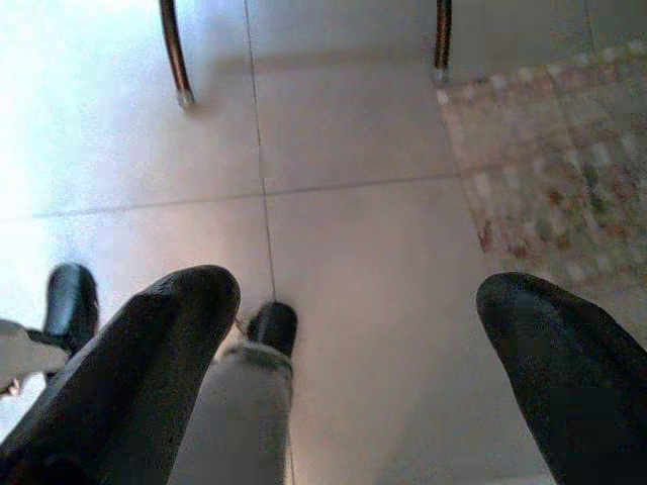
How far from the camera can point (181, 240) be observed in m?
0.657

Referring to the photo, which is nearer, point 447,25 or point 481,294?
point 481,294

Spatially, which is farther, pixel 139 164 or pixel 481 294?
pixel 139 164

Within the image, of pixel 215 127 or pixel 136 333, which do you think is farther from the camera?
pixel 215 127

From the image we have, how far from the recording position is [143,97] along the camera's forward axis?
2.198 feet

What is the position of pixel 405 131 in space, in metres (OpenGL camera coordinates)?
(0.139, 0.187, -0.687)

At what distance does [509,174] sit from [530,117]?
0.353 ft

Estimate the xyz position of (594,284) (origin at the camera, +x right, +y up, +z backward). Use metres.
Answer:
(0.462, -0.071, -0.692)

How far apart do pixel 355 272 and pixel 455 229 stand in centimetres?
18.4

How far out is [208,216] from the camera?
660 mm

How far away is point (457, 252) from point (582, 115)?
0.329 meters

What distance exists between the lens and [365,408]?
0.659 metres

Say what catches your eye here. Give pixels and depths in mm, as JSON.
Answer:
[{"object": "patterned rug", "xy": [546, 152], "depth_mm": 698}]

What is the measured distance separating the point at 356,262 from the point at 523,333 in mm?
583

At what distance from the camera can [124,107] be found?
0.669m

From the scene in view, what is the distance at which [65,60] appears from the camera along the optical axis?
67.4cm

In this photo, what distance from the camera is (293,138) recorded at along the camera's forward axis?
673 mm

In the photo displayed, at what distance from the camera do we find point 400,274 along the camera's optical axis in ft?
2.207
